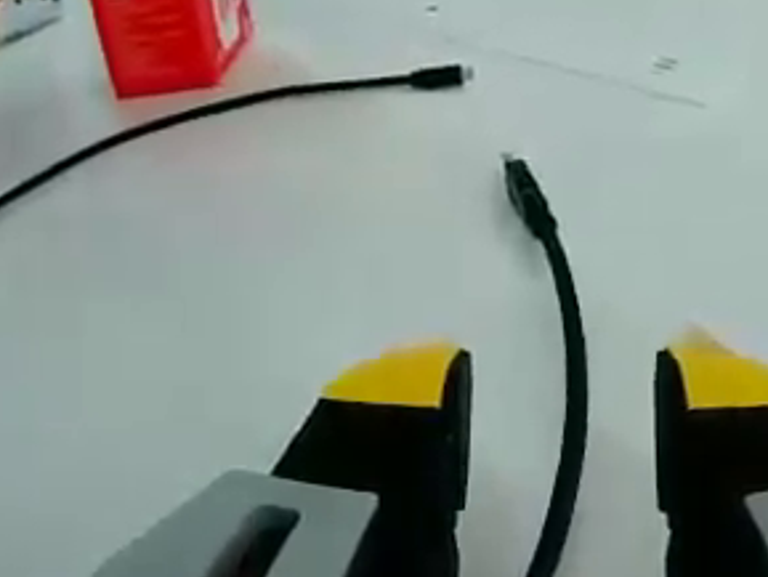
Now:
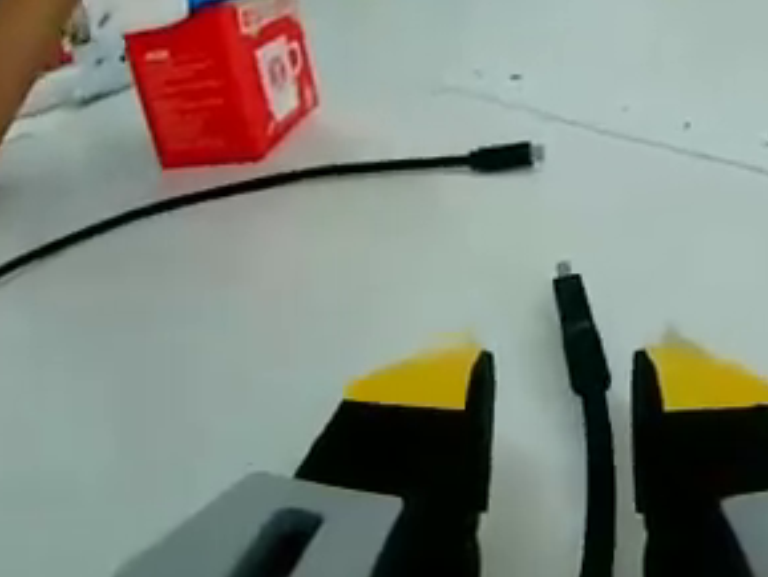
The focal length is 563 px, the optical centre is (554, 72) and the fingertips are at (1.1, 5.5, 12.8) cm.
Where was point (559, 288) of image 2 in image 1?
[509, 168]
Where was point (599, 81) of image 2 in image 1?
[508, 14]
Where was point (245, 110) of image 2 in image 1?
[203, 40]
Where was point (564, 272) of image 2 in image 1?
[510, 159]
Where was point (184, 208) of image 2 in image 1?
[150, 135]
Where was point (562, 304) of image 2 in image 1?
[511, 178]
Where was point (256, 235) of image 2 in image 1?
[221, 159]
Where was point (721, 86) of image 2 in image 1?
[614, 22]
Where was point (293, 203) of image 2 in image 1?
[254, 125]
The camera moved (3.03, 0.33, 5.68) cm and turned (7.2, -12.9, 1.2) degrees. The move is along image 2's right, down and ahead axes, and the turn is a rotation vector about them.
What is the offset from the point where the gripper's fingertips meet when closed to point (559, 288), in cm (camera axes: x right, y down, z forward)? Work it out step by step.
Match in image 1: (509, 168)
Lens distortion: small
With the camera's turn undone = (509, 168) rotated by (-7.2, 12.9, -1.2) degrees = (640, 244)
Parallax in x = 640 - 559 = 81 px
Pixels from centre = 640 - 554 = 86 px
Depth = (focal length * move right - pixels from centre * move ahead) / parallax = (563 * 3.03 - 86 * 5.68) / 81 = (1705.89 - 488.48) / 81 = 1217.41 / 81 = 15.0 cm
Right of the camera: about 0.1 cm
Down from the camera: about 6.1 cm
Offset = (right, down, depth) - fingertips = (0.1, 6.1, 15.0) - (1.1, 5.5, 12.8) = (-1.0, 0.6, 2.2) cm
If I closed now, would that point be between the fingertips? no
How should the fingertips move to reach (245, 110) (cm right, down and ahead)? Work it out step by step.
Match in image 1: (203, 40)
Lens distortion: too large to triangulate
Estimated depth: about 29.2 cm
Right of the camera: about -18.0 cm
Down from the camera: about 2.2 cm
Offset = (right, down, depth) - fingertips = (-18.0, 2.2, 29.2) - (1.1, 5.5, 12.8) = (-19.1, -3.3, 16.4) cm
If I closed now, would that point be between the fingertips? no
